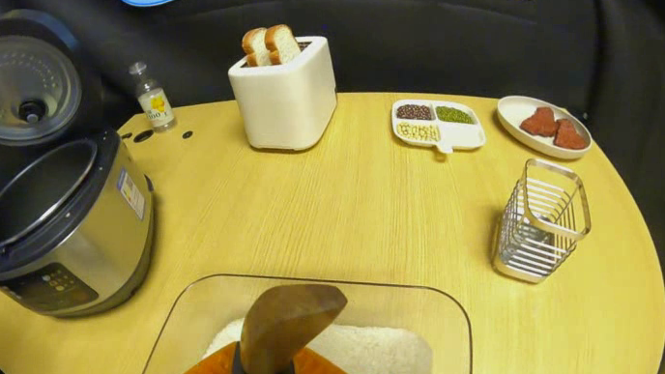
camera range gap point (245, 268) over the wooden spoon @ (286, 328) (millimeters):
245
